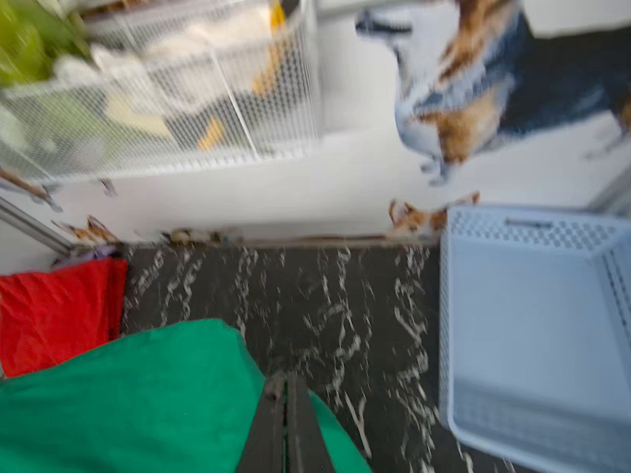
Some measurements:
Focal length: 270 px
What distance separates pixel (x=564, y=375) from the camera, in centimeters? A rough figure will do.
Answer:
about 43 centimeters
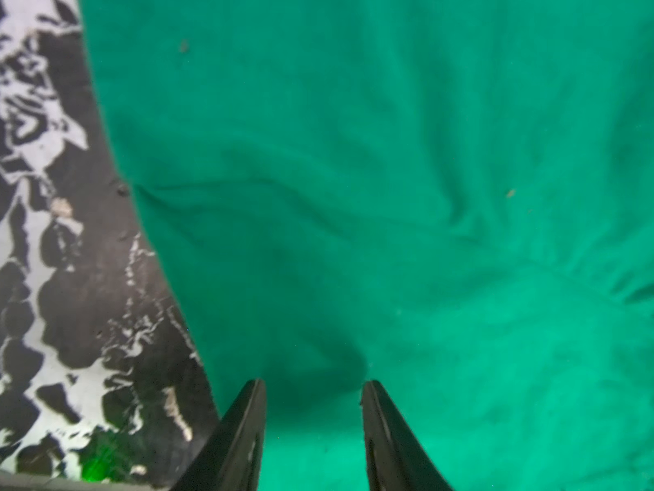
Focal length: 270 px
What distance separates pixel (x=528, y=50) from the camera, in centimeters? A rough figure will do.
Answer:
about 8 centimeters
